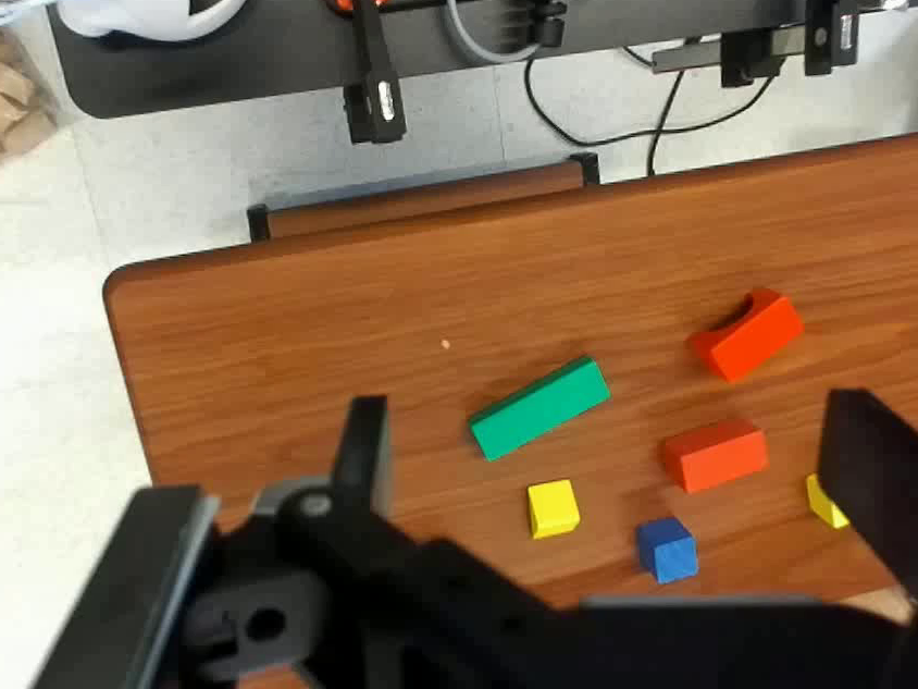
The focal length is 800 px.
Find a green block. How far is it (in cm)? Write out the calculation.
Pixel: (568, 393)
Edge pixels: (477, 441), (600, 374)
Size in pixels = √((600 − 477)² + (441 − 374)²) = 140 px
Actual size ≈ 9.3 cm
Depth = focal length × actual size ÷ size in pixels = 800 × 9.3 ÷ 140 = 53.1 cm
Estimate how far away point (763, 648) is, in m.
0.086
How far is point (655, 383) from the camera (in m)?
0.552
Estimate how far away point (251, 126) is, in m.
1.164
